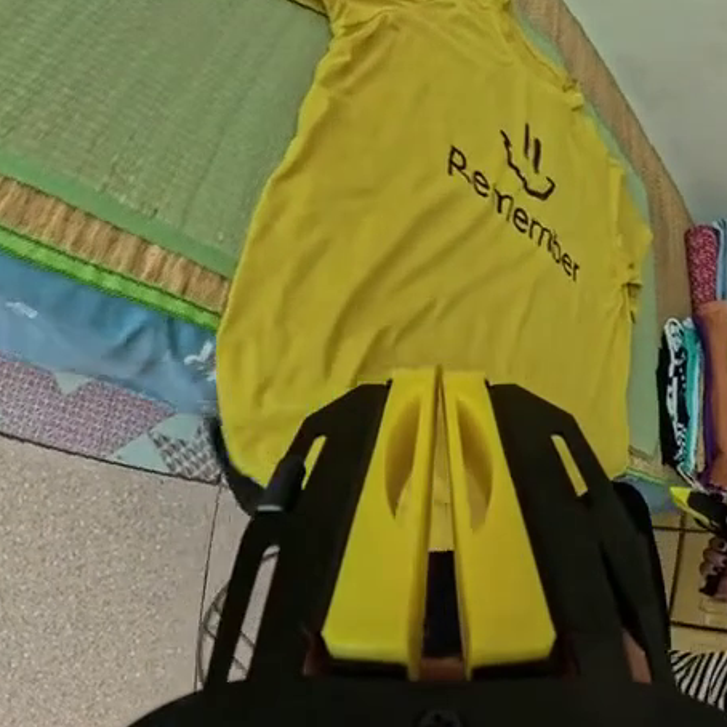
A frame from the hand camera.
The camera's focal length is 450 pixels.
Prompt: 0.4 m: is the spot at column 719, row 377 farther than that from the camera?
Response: Yes.

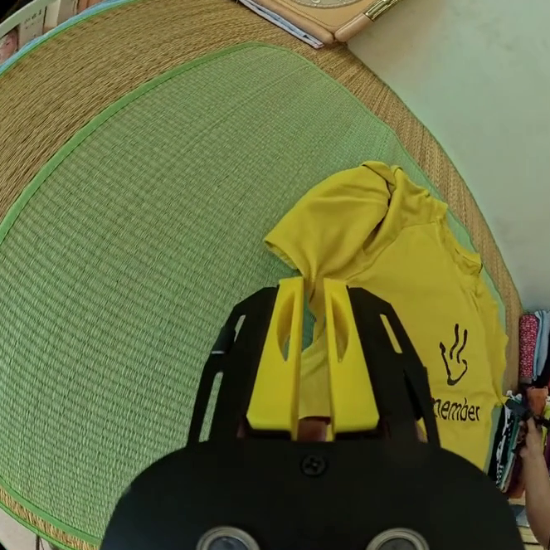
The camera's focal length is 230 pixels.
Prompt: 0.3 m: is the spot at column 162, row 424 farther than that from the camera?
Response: No.

